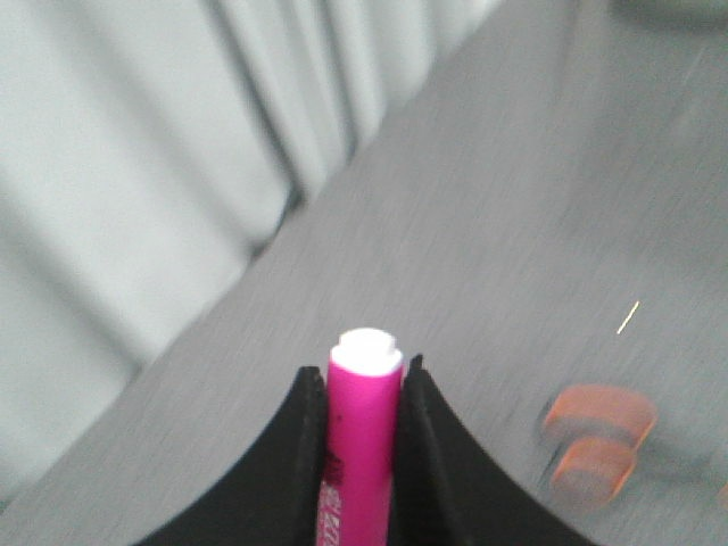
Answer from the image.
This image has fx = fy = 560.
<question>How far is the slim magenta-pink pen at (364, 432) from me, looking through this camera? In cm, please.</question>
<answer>10.1</answer>
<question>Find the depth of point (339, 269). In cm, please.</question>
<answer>53.7</answer>
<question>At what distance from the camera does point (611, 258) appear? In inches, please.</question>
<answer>18.8</answer>
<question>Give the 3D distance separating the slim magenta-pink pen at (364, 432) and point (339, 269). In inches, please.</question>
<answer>17.2</answer>
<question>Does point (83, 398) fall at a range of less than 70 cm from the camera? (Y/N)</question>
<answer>Y.</answer>
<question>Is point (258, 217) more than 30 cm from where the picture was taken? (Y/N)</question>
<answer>Y.</answer>
